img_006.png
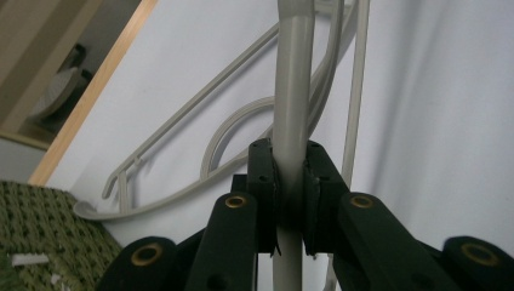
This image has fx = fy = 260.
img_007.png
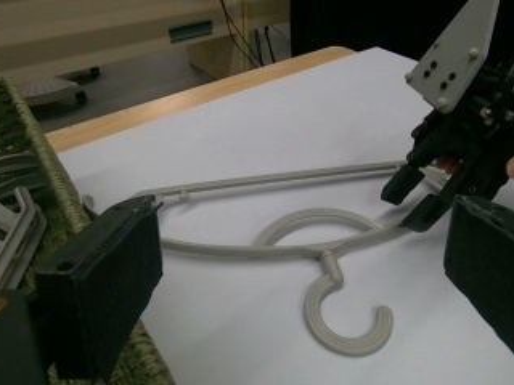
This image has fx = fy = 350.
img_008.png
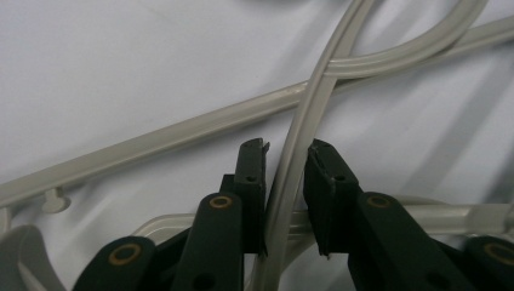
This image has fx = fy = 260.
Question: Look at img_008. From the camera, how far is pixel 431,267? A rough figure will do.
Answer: About 48 millimeters

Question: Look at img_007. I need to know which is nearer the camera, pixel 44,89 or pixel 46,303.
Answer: Pixel 46,303

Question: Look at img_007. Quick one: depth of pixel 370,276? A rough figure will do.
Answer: About 282 millimeters

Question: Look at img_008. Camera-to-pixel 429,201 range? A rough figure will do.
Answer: About 114 millimeters

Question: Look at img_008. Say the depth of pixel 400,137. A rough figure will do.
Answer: About 123 millimeters

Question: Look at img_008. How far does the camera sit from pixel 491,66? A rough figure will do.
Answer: About 127 millimeters

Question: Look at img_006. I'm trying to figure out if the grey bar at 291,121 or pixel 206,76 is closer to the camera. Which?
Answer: The grey bar at 291,121

